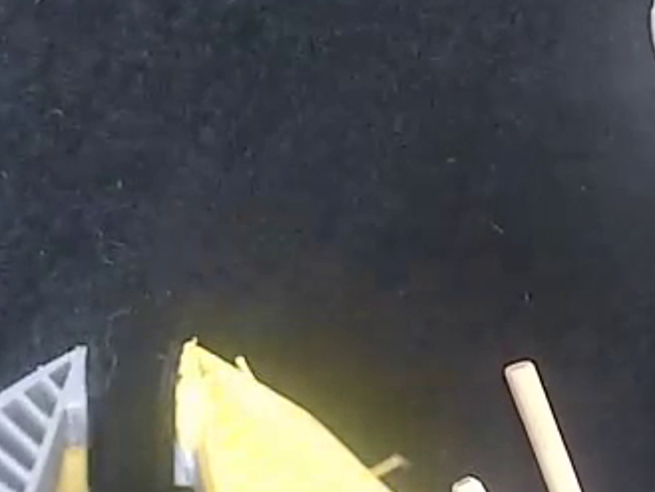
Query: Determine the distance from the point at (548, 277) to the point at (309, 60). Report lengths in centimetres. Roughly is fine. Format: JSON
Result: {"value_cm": 6}
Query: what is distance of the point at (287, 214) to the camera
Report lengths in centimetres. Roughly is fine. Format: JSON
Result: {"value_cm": 17}
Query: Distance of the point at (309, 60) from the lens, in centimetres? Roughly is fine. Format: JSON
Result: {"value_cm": 17}
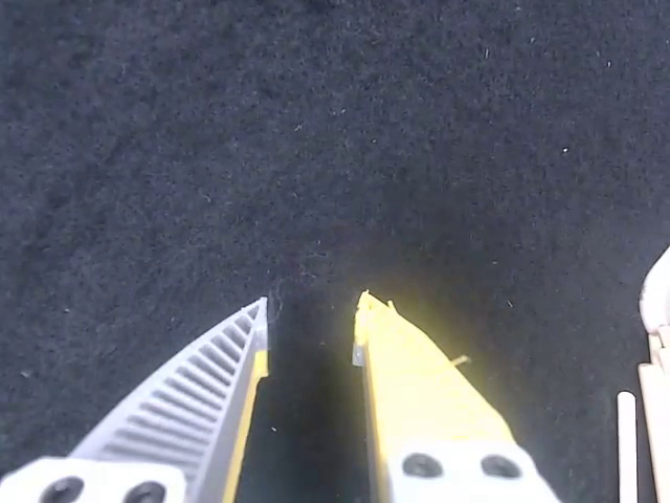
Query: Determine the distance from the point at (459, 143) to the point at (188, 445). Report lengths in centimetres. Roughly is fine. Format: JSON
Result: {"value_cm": 13}
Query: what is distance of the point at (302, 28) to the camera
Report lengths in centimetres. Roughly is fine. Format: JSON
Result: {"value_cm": 15}
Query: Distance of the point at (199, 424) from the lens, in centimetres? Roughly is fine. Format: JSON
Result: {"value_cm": 8}
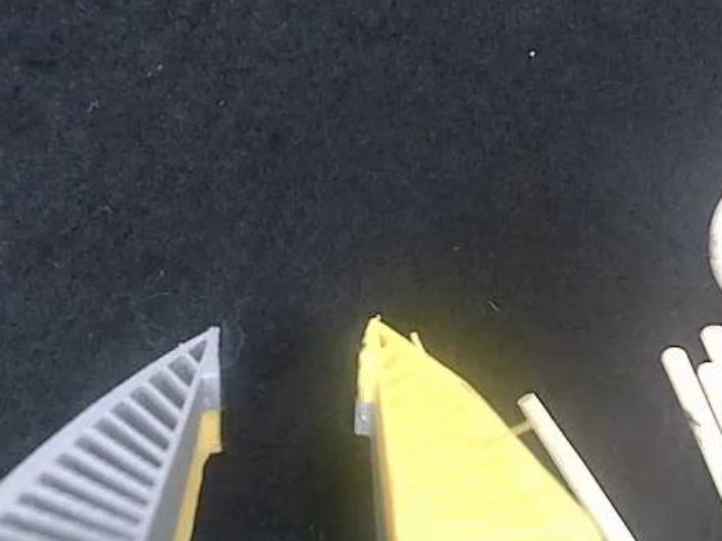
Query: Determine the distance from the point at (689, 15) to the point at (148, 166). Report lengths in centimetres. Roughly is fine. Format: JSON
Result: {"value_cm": 14}
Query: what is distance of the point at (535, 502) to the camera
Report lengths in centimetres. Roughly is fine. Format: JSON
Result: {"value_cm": 9}
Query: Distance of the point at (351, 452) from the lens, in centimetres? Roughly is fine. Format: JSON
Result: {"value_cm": 16}
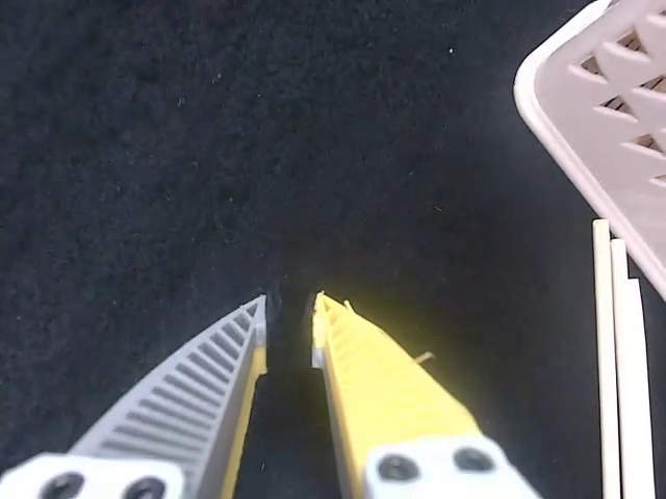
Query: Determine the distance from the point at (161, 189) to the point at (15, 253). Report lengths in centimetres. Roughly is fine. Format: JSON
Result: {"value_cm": 5}
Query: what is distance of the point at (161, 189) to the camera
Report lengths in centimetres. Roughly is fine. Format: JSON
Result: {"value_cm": 15}
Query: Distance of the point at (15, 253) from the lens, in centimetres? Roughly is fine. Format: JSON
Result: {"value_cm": 14}
